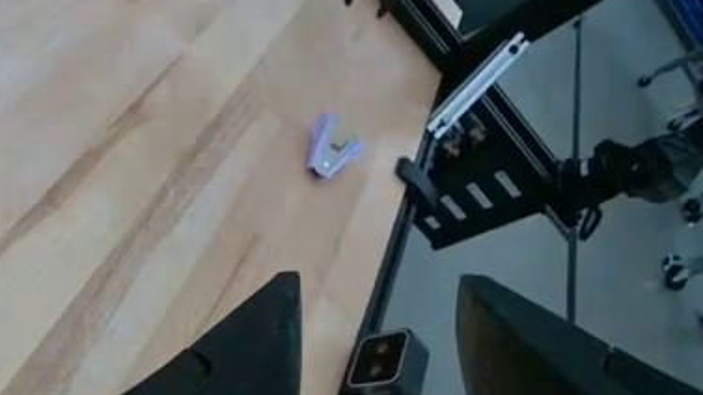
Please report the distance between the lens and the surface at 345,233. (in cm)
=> Roughly 49.2 centimeters.
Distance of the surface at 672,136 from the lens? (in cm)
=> Depth: 74.9 centimeters.
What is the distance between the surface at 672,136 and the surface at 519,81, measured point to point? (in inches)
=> Best guess: 104.9 inches.
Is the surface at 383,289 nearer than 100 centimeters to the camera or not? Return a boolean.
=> true
